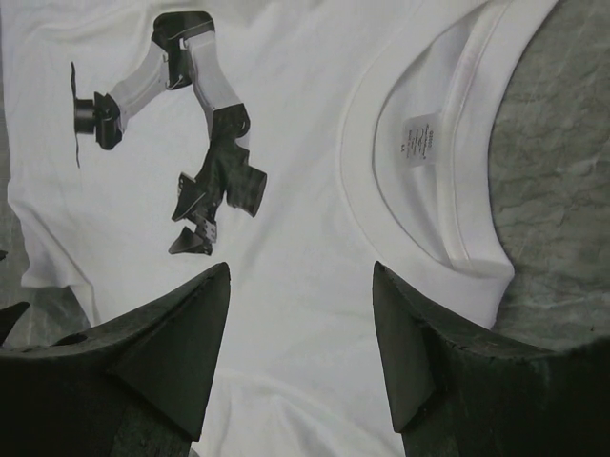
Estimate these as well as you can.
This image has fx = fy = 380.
| estimated 3D distance, the small neck label @ x=421, y=137 to the spot at pixel x=321, y=136 (mm) | 70 |
| the small neck label @ x=421, y=137 depth estimate (mm) | 223 |
| depth of the spot at pixel x=525, y=341 (mm) | 204 |
